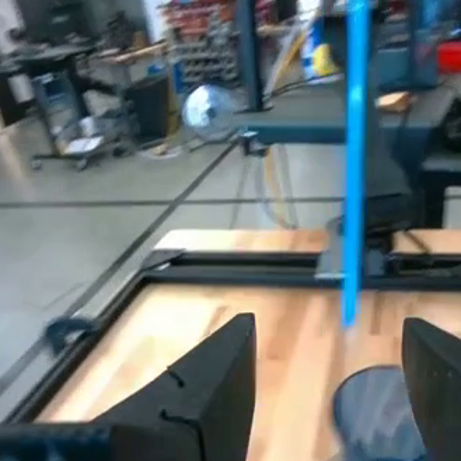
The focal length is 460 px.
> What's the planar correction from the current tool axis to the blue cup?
Before approaching the blue cup, the arm must first move 5.0 centimeters right and 16.9 centimeters down.
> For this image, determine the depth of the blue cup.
The photo places the blue cup at a depth of 30.2 centimeters.
